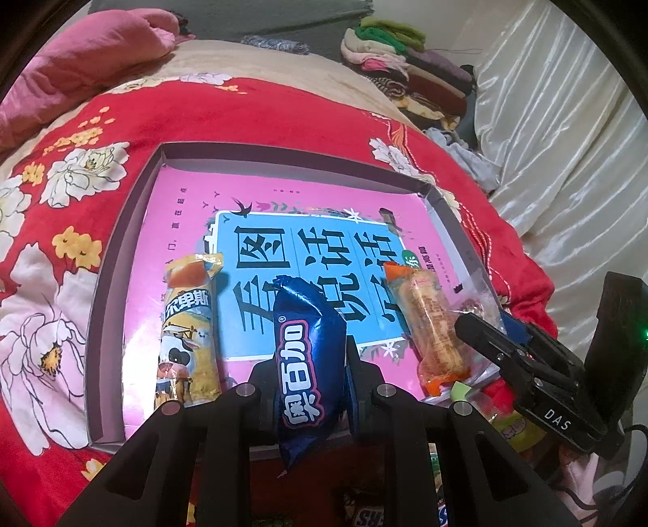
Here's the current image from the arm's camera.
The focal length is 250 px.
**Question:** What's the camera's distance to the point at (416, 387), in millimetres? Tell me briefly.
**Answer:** 154 mm.

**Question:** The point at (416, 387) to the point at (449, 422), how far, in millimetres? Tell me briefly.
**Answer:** My estimate is 106 mm.

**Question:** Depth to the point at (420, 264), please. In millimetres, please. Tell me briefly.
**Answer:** It's about 225 mm away.

